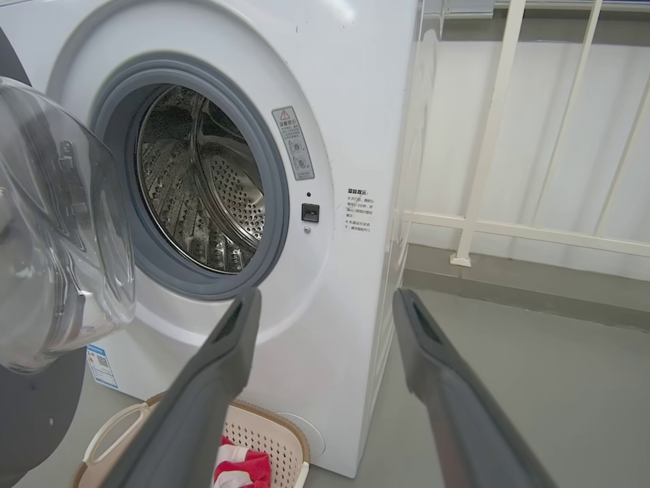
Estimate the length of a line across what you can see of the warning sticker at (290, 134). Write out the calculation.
Real size: about 8.0 cm
Endpoints: (281, 108), (306, 179)
Apparent size = sqrt((306 - 281)^2 + (179 - 108)^2) = 75 px
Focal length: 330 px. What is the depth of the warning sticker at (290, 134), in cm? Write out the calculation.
Distance = focal length * real size / apparent size = 330 * 8.0 / 75 = 35.2 cm
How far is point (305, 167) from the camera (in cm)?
37.2
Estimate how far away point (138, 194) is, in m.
0.55
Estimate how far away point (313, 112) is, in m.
0.33
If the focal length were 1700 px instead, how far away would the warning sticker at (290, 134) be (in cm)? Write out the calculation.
Distance = focal length * real size / apparent size = 1700 * 8.0 / 75 = 181.3 cm
